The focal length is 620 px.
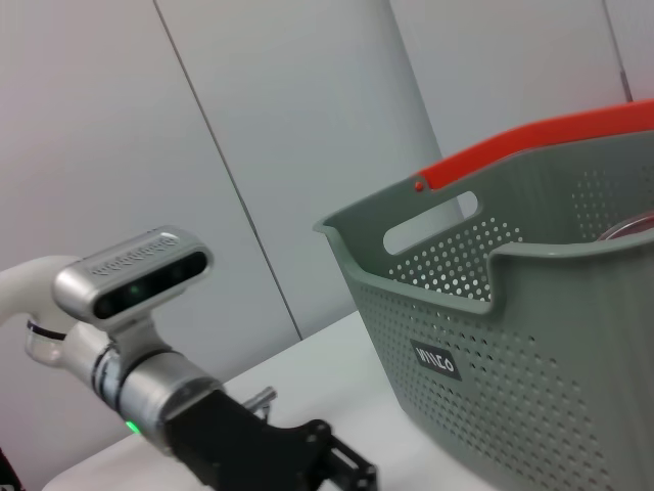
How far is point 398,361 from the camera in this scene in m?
0.492

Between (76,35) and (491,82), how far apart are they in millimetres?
493

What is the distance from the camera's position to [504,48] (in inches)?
26.81

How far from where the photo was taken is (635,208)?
0.543 meters

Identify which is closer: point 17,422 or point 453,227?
point 453,227

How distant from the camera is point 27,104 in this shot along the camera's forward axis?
730 millimetres

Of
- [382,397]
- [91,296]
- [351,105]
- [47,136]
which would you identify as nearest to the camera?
[91,296]

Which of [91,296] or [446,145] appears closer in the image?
[91,296]

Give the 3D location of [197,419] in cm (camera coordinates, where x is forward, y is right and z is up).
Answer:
(42.6, -9.3, -11.8)

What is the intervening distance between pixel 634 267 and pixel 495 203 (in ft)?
1.274

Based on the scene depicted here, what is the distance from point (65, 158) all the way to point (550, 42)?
559 mm

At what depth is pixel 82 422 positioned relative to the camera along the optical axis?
779 mm

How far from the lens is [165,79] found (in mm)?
784

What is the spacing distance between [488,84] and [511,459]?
0.480m

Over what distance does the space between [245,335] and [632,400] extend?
0.629 meters

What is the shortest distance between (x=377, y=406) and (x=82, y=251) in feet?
1.364

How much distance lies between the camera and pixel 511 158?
0.626 metres

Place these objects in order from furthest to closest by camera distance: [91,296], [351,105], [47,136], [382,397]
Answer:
1. [351,105]
2. [47,136]
3. [382,397]
4. [91,296]

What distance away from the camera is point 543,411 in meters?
0.330

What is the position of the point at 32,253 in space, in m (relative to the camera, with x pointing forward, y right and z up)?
(0.745, -0.359, -0.007)

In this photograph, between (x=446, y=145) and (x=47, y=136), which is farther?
(x=446, y=145)

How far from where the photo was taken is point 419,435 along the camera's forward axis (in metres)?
0.525

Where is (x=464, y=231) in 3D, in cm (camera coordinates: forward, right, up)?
(62.7, 13.3, 1.6)
